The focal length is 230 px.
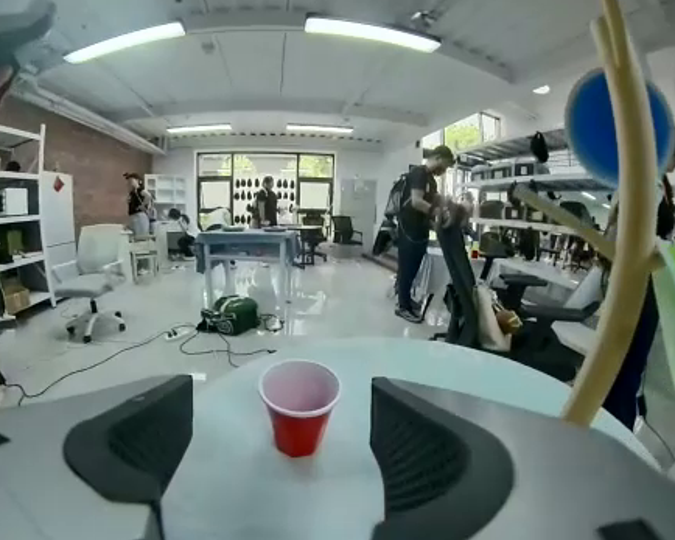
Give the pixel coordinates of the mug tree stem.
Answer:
(624, 178)

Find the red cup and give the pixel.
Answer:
(299, 406)

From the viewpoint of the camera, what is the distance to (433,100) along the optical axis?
3266mm

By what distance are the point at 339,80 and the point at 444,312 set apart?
3.247 meters

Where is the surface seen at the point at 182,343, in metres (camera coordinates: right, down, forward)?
(-1.137, 0.573, 1.478)

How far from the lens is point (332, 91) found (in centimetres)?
306.4

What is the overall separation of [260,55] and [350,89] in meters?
1.467

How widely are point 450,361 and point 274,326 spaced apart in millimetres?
1758

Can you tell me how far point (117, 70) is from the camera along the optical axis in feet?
5.008

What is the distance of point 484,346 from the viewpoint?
998 millimetres

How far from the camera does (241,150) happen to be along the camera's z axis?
4.583m

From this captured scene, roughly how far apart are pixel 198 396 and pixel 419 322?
93.06 inches

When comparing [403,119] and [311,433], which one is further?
[403,119]

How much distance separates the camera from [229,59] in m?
2.033

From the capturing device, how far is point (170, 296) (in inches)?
90.53

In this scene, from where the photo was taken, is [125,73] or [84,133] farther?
[84,133]

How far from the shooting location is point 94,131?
220.6cm

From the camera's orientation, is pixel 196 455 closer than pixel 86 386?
Yes

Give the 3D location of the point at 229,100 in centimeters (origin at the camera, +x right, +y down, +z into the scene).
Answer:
(-159.9, -275.9, 298.6)
